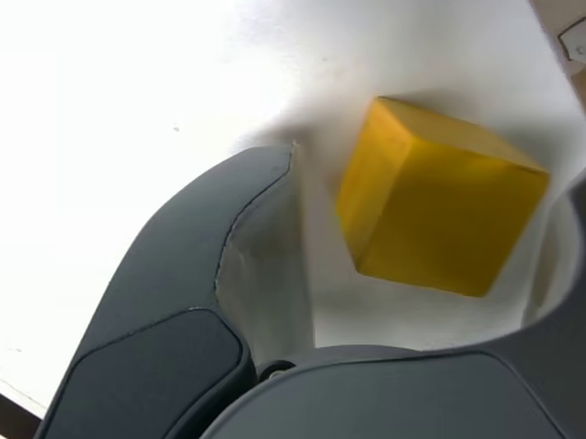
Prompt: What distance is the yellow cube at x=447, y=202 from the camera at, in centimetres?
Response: roughly 12.7 cm

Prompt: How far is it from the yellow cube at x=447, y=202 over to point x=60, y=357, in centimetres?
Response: roughly 15.2 cm

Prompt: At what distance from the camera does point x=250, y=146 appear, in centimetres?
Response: roughly 15.6 cm

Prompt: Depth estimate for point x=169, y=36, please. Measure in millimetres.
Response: roughly 140 mm

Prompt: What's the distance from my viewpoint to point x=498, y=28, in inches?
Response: roughly 5.8 in

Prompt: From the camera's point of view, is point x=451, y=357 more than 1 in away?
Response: yes

